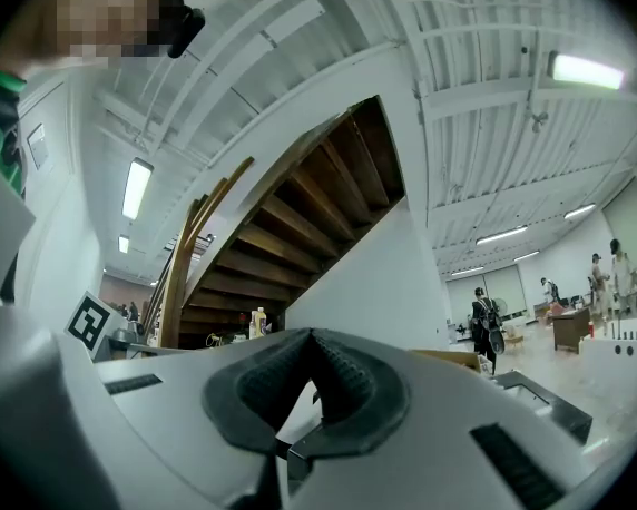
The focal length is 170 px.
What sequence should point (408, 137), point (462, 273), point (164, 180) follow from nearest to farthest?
point (408, 137)
point (164, 180)
point (462, 273)

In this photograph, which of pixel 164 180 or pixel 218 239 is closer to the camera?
pixel 218 239

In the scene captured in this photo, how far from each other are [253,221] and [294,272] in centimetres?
89.2

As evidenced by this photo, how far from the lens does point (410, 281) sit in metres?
1.631

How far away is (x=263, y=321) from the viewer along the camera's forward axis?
37.88 inches

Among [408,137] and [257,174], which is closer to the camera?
[408,137]

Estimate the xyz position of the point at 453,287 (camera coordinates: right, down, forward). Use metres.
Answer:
(4.746, 1.181, 4.988)

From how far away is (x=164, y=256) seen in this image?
11.287 feet

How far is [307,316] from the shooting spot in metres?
2.034

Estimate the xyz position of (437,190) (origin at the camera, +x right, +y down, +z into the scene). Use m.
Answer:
(1.570, -0.833, 1.881)

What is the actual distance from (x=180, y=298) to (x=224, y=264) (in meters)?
0.600

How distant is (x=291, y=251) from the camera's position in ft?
5.331

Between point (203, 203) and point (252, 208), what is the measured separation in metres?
0.949

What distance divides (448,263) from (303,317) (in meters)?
4.424

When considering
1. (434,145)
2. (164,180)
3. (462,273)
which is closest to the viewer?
(434,145)

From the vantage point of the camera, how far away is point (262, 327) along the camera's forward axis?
3.086ft

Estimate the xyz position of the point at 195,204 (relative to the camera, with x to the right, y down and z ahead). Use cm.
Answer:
(-134.0, -54.7, 154.3)

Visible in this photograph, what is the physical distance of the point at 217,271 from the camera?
1.413m

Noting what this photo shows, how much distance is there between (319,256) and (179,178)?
6.265 feet

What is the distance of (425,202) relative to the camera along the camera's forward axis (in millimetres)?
1756

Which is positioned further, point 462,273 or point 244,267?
point 462,273

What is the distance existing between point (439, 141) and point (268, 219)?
174.7 cm

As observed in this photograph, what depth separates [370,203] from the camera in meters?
1.824
